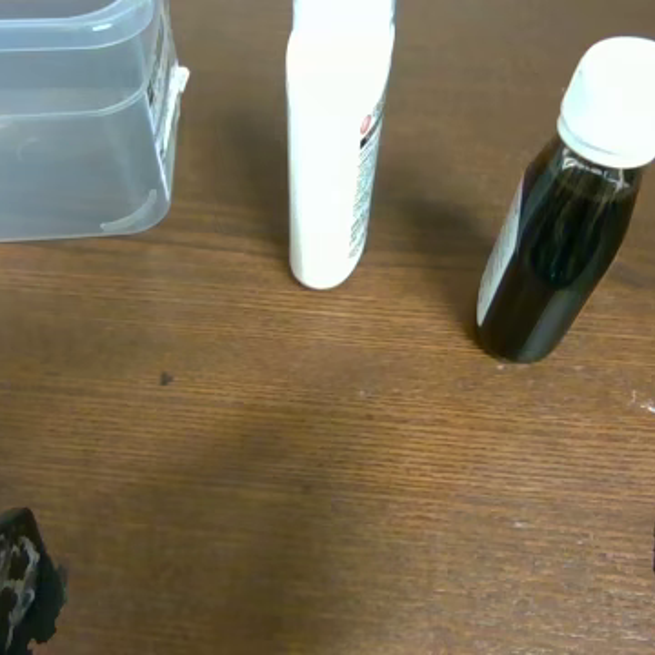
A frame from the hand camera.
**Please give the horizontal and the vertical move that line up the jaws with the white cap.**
Right 3.0 inches, up 2.4 inches

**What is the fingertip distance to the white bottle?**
5.1 inches

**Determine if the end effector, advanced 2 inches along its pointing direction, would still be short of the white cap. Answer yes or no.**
Yes

